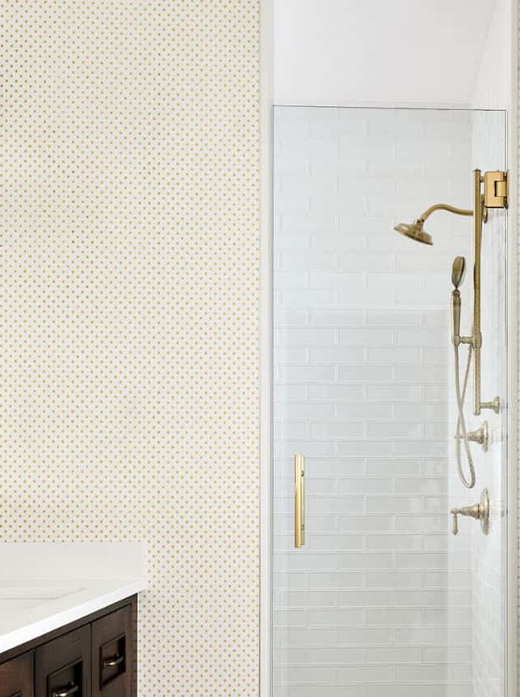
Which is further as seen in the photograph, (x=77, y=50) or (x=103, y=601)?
(x=77, y=50)

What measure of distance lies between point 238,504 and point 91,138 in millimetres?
1061

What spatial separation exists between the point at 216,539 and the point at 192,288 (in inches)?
26.4

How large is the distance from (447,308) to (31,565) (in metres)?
1.31

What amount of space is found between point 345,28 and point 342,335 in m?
1.24

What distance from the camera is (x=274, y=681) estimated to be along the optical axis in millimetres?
2380

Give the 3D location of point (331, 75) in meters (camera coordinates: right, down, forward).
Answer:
(0.26, -0.99, 3.44)

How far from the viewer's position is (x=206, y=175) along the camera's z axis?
2.49 metres

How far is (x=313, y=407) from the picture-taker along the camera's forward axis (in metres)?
2.45

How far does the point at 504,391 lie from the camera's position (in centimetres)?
251

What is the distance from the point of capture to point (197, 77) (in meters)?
2.53

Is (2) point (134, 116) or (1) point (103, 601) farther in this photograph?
(2) point (134, 116)

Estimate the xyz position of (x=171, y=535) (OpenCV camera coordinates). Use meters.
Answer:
(-0.23, 0.50, 2.39)

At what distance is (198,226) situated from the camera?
8.13 feet

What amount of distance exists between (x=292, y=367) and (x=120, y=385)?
46 centimetres

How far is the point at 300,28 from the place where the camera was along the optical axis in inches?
124

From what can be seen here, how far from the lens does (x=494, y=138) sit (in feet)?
8.36

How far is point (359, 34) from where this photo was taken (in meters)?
3.19

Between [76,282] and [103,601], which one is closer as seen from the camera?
[103,601]

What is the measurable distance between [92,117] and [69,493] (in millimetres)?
1010

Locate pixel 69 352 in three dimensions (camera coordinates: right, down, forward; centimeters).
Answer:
(-51, 1, 244)
